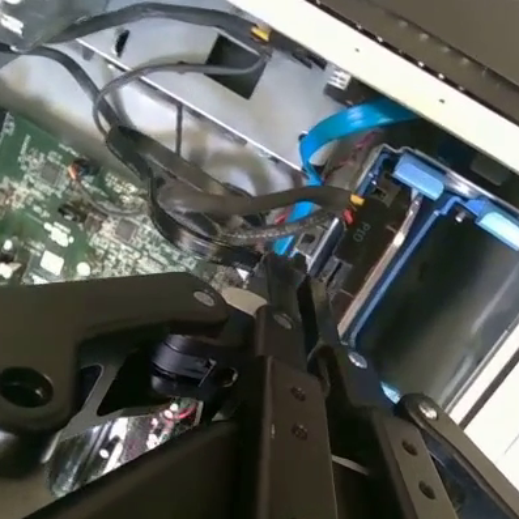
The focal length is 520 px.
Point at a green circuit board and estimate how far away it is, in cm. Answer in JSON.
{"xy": [0, 173], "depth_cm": 33.4}
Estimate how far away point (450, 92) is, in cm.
14.9
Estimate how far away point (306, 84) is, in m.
0.219
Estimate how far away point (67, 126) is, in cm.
33.1
